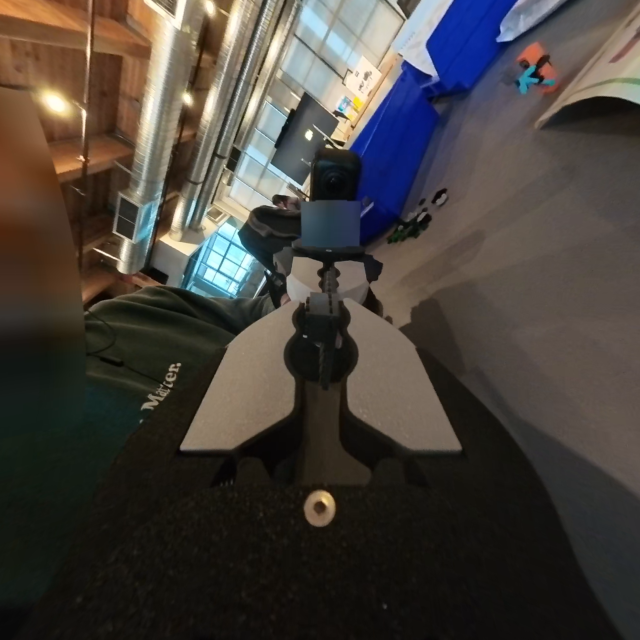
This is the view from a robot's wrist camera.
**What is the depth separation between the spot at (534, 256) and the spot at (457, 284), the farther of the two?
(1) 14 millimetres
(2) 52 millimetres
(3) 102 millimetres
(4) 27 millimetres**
(2) 52 millimetres

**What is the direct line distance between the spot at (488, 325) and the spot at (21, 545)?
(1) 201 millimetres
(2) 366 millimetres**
(2) 366 millimetres

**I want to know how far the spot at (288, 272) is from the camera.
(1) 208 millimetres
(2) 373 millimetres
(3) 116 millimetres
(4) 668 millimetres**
(1) 208 millimetres

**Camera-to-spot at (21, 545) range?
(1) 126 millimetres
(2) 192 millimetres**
(2) 192 millimetres

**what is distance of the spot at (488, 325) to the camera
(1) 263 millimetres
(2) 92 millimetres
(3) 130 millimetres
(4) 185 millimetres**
(4) 185 millimetres

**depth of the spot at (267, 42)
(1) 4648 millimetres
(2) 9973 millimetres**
(1) 4648 millimetres

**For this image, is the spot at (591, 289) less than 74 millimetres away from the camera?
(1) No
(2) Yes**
(1) No

